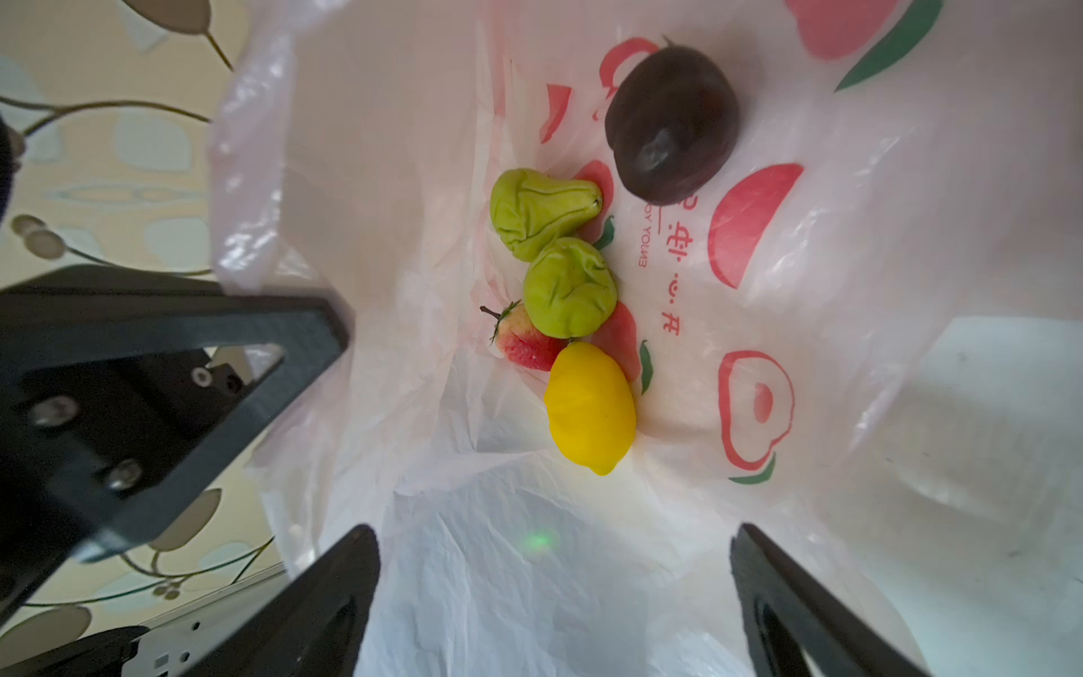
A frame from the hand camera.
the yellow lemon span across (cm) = 6.7
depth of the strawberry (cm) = 29.5
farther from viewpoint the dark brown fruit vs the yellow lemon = yellow lemon
